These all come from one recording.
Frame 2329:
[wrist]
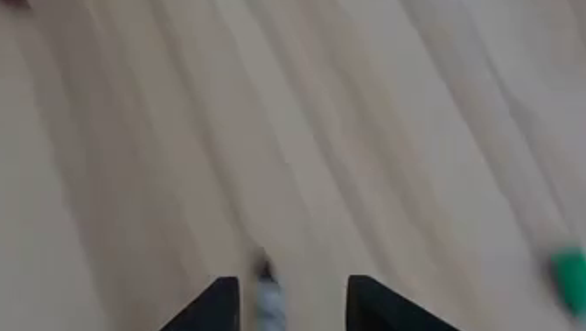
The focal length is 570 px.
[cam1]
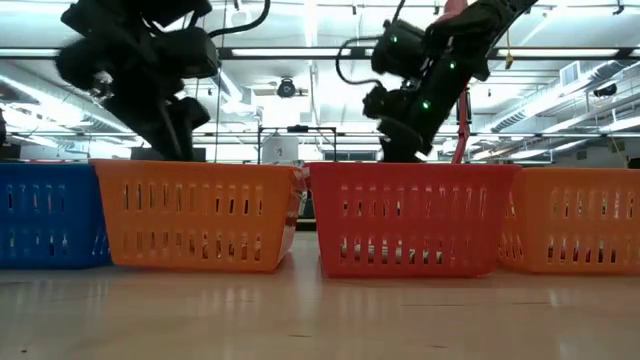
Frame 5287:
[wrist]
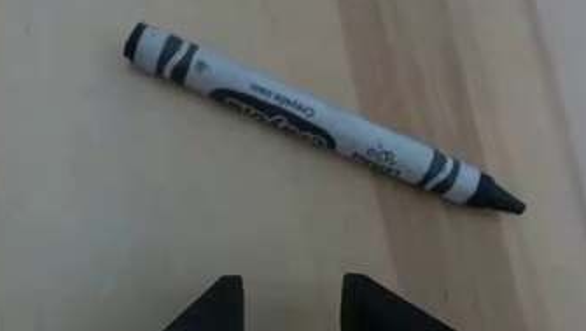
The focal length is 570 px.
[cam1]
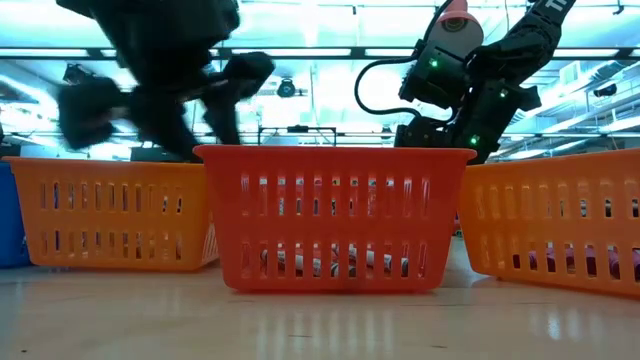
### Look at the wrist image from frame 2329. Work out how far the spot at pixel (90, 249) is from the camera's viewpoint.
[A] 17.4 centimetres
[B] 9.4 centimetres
A

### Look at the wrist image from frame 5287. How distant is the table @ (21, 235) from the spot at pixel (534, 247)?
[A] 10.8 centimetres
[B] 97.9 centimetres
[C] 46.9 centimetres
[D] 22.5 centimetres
A

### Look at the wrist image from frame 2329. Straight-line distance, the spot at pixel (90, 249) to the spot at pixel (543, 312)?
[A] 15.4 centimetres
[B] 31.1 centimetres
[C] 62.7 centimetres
A

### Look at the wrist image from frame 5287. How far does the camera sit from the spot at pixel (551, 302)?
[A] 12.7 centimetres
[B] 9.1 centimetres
A

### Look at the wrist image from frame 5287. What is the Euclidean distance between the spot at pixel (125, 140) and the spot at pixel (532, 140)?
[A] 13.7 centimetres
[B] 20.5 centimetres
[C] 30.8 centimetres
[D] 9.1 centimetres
D

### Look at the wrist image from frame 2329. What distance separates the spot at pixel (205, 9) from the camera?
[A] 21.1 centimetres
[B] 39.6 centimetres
A

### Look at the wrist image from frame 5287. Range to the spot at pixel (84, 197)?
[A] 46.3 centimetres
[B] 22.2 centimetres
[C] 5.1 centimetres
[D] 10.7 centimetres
D

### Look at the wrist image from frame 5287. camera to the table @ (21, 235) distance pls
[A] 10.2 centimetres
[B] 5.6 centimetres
A

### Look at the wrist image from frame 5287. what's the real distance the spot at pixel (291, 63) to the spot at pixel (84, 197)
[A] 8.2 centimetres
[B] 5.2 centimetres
B

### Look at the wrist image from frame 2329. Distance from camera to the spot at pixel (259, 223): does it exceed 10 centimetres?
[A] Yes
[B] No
A

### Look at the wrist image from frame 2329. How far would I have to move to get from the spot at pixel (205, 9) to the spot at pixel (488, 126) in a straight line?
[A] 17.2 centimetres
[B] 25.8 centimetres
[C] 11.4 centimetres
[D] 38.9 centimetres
C

